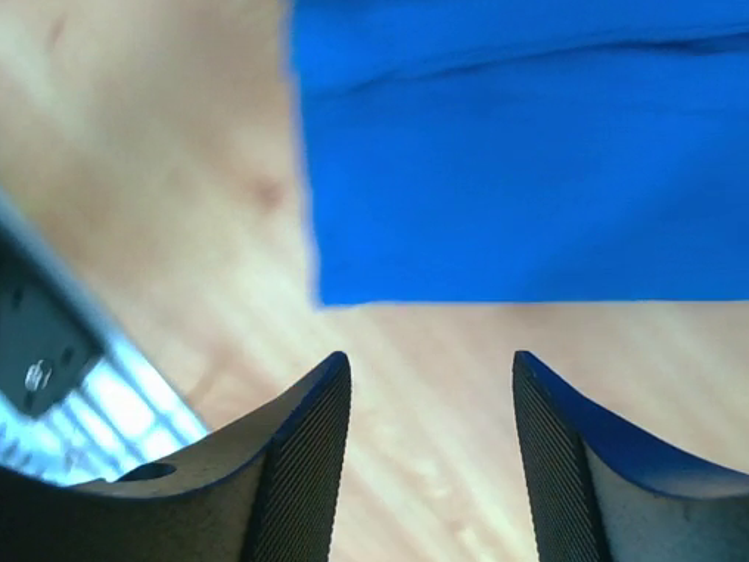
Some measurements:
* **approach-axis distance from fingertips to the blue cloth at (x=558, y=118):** 115 millimetres
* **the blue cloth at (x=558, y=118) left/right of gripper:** right
